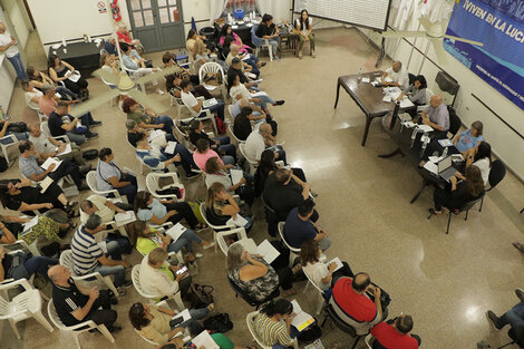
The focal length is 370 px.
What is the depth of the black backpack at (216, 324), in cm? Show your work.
Edges: (202, 323), (233, 323)
Real size ≈ 35.3 cm
Size in the image = 233 − 202 = 31 px
Depth = focal length × real size / size in the image = 370 × 35.3 / 31 = 421.3 cm
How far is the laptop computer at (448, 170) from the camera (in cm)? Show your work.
Edges: (437, 175), (452, 159)
Real size ≈ 31.5 cm
Size in the image = √((452 − 437)² + (175 − 159)²) = 22 px
Depth = focal length × real size / size in the image = 370 × 31.5 / 22 = 529.8 cm
